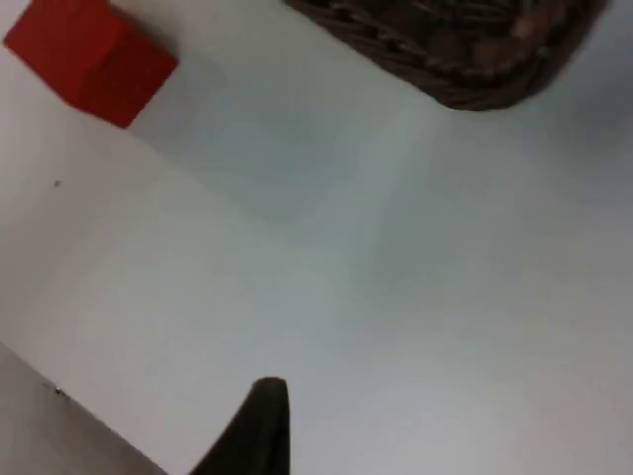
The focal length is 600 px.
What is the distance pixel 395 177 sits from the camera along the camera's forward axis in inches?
11.43

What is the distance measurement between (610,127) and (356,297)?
137 mm

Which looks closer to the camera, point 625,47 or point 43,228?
point 625,47

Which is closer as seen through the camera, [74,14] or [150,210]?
[74,14]

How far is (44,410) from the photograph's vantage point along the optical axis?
1.075 feet

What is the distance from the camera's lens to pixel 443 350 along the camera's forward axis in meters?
0.280

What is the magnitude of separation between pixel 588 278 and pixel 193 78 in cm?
21.7

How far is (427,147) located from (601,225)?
0.084 metres

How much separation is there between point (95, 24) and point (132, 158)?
0.232 feet

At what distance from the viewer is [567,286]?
0.884 ft

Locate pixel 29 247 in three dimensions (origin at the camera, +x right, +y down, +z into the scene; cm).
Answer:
(-15.8, -0.4, 33.5)

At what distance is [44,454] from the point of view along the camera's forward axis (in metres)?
0.325

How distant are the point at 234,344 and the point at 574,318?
6.29 inches

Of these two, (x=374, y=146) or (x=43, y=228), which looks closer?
(x=374, y=146)

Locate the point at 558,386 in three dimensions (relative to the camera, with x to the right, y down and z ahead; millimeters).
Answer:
(107, 58, 268)

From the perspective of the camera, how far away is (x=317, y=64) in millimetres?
303

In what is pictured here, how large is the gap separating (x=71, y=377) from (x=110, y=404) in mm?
27

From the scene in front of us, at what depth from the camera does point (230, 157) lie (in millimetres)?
311

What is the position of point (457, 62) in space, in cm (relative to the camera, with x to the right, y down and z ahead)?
(5.4, -7.3, 23.2)

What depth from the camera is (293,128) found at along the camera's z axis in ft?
0.998

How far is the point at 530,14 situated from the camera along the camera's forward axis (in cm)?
24.6
